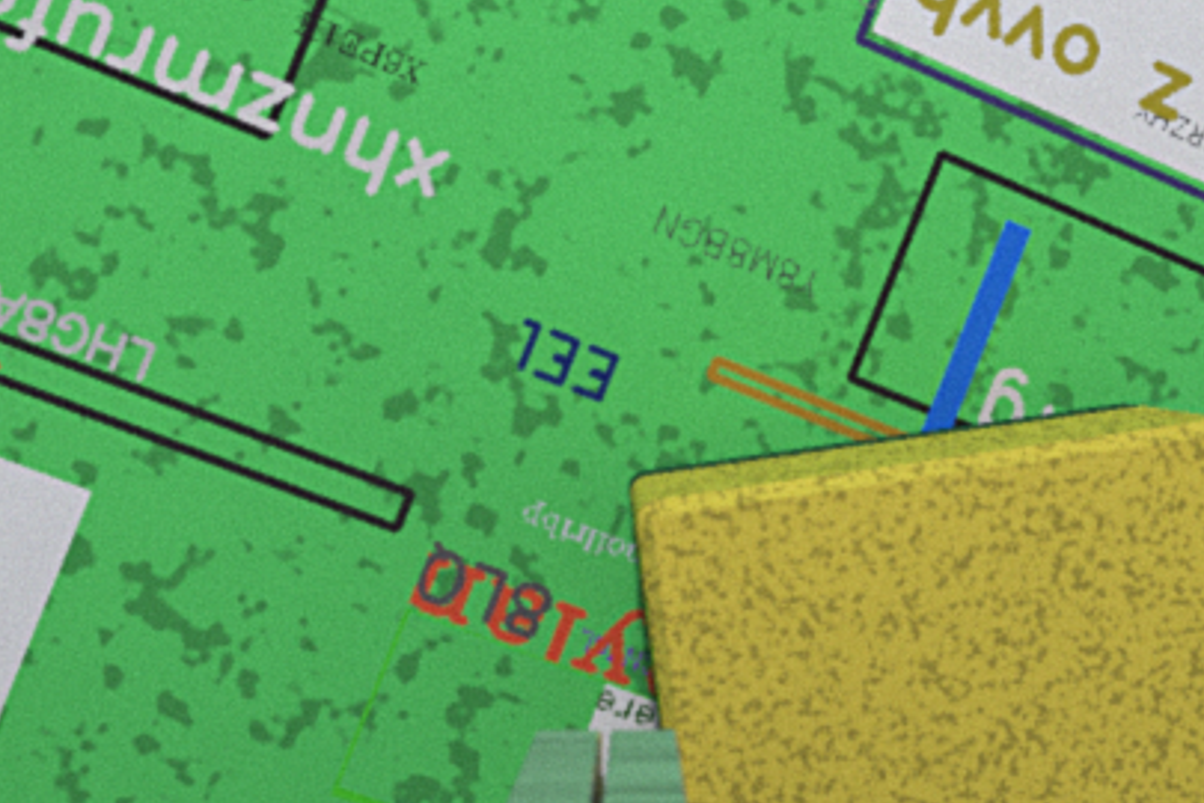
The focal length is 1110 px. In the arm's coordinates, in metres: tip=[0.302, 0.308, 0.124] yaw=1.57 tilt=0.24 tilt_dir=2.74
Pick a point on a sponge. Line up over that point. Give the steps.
Sponge: pixel (958, 640)
Going straight down, the gripper lands at: (599, 613)
Gap right in the image ≈ 0.051 m
Gap up in the image ≈ 0.003 m
Image right, in the arm's axes = (cos(yaw), sin(yaw)) = (cos(1.57), sin(1.57)) = (0.001, 1.000)
Image up, in the arm's axes = (-sin(yaw), cos(yaw)) = (-1.000, 0.001)
Move = gap right · image right + gap up · image up = 0.051 · (0.001, 1.000) + 0.003 · (-1.000, 0.001) = (-0.003, 0.051) m
Target = tip + move = (0.302, 0.308) + (-0.003, 0.051) = (0.299, 0.359) m
Length of the move = √((-0.003)² + 0.051²) = 0.051 m
Lined up before moving (within 0.02 m)? 0.051 ≥ 0.02, so no
